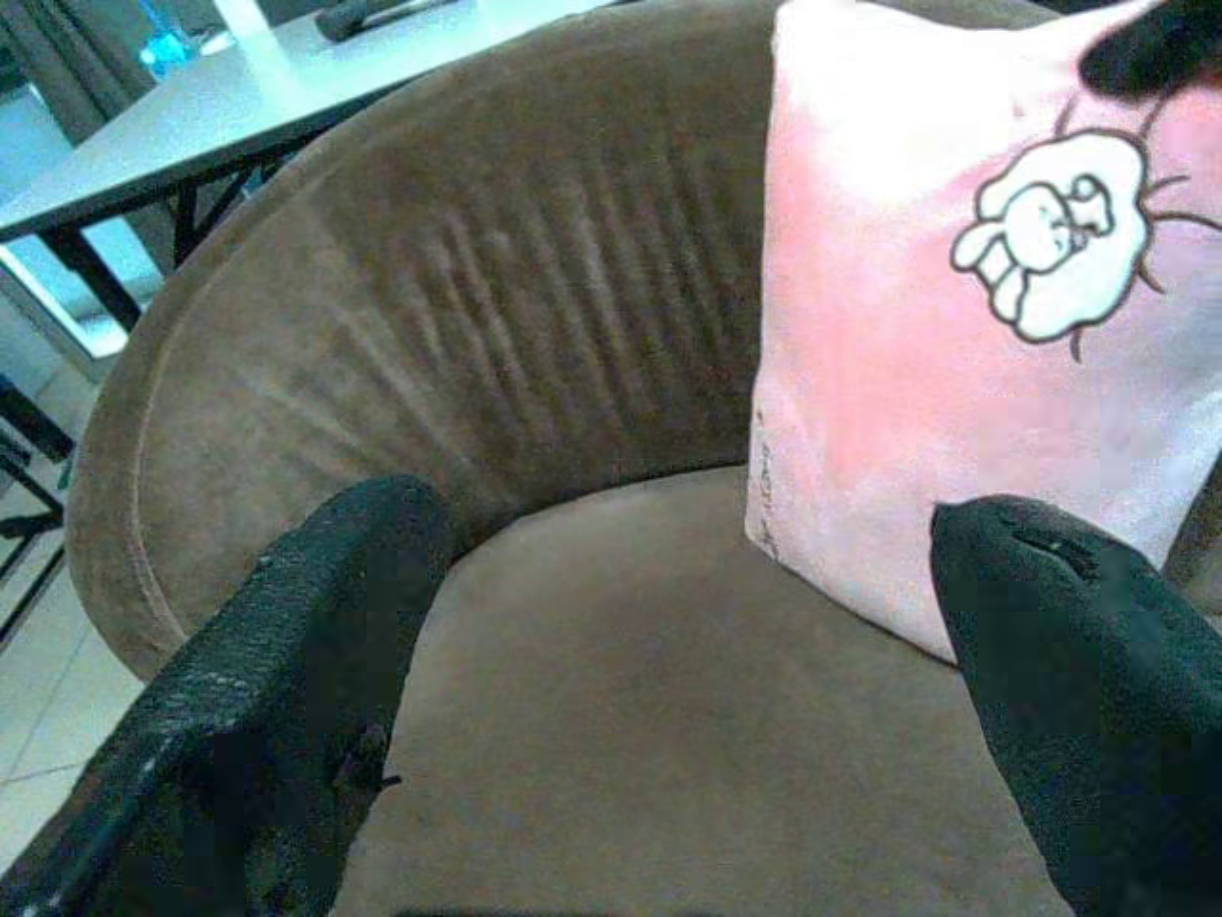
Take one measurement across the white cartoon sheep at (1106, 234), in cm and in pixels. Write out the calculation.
True span: about 8.5 cm
Endpoints: (1025, 151), (1162, 292)
Span in pixels = sqrt((1162 - 1025)^2 + (292 - 151)^2) = 197 px
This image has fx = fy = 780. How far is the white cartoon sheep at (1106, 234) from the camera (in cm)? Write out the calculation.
Distance = focal length * true span / span in pixels = 780 * 8.5 / 197 = 33.7 cm
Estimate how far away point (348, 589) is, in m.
0.072
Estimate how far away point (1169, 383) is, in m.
0.353
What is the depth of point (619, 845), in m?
0.479
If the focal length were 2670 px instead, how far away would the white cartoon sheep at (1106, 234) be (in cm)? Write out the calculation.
Distance = focal length * true span / span in pixels = 2670 * 8.5 / 197 = 115.2 cm
